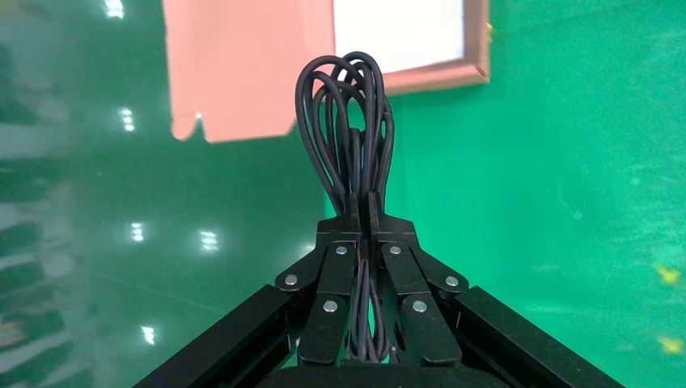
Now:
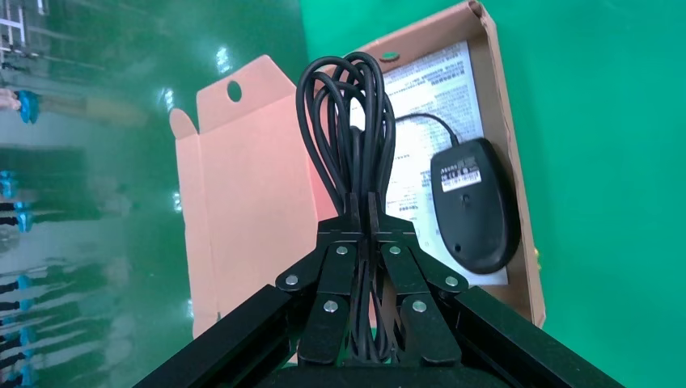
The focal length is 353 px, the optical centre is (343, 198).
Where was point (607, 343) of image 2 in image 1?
[532, 105]
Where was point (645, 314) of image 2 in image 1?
[563, 76]
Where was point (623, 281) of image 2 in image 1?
[552, 51]
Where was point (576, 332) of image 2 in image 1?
[511, 100]
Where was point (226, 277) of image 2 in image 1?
[209, 82]
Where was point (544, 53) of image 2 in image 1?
out of view
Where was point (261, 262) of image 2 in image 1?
[246, 61]
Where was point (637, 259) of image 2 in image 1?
[565, 31]
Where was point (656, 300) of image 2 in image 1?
[572, 62]
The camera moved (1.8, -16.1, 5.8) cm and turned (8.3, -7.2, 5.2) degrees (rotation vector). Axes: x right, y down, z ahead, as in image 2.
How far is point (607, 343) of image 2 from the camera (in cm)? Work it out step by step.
Match in image 1: (532, 105)
Lens distortion: small
Without the rotation = (532, 105) rotated by (-8.3, 7.2, -5.2) degrees = (578, 134)
Parallax in y = 134 − 343 = -209 px
Pixels from centre = 134 − 198 = -64 px
Depth = (focal length × move down − pixels from centre × move ahead) ÷ parallax = (353 × (-16.1) − (-64) × 5.8) ÷ (-209) = (-5683.3 − (-371.2)) ÷ (-209) = -5312.1 ÷ (-209) = 25.4 cm
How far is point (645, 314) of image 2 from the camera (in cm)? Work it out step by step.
Match in image 1: (563, 76)
Lens distortion: small
Without the rotation = (563, 76) rotated by (-8.3, 7.2, -5.2) degrees = (607, 101)
Parallax in y = 101 − 314 = -213 px
Pixels from centre = 101 − 198 = -97 px
Depth = (focal length × move down − pixels from centre × move ahead) ÷ parallax = (353 × (-16.1) − (-97) × 5.8) ÷ (-213) = (-5683.3 − (-562.6)) ÷ (-213) = -5120.7 ÷ (-213) = 24.0 cm
